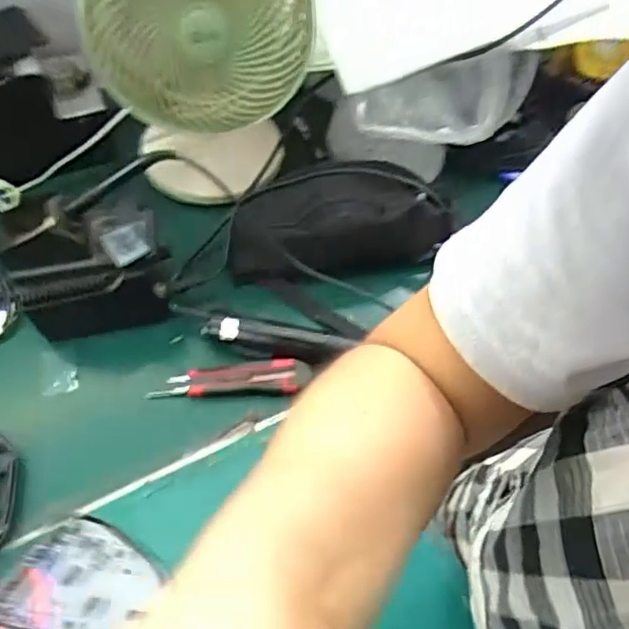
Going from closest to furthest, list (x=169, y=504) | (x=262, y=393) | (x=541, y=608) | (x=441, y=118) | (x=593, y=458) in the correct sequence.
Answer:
1. (x=593, y=458)
2. (x=541, y=608)
3. (x=169, y=504)
4. (x=262, y=393)
5. (x=441, y=118)

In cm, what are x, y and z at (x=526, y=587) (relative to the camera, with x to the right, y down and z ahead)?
(12.5, 16.1, 32.9)

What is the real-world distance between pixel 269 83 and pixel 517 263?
517 mm

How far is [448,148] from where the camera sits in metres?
0.779

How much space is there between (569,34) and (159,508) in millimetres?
727

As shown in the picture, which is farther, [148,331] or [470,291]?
[148,331]

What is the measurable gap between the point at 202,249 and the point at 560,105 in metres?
0.581

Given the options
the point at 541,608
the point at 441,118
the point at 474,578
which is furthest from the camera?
the point at 441,118

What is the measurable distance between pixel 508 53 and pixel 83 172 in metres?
0.567

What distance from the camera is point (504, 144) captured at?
0.844 metres

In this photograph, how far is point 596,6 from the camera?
736 millimetres

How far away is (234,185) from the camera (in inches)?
36.08

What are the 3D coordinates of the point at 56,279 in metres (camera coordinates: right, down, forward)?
(-0.269, -0.034, 0.634)

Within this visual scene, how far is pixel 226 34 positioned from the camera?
0.618 meters

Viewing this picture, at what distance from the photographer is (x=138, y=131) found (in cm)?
78.3

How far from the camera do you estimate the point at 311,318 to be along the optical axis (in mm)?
710

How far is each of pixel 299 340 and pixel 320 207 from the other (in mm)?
163

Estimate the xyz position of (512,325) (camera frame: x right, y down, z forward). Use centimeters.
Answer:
(8.3, 0.5, 24.7)

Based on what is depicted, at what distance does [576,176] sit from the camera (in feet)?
0.756

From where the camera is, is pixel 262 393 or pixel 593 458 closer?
pixel 593 458

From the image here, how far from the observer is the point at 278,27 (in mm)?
649

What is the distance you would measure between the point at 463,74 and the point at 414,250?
24.1cm

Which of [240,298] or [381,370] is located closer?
[381,370]
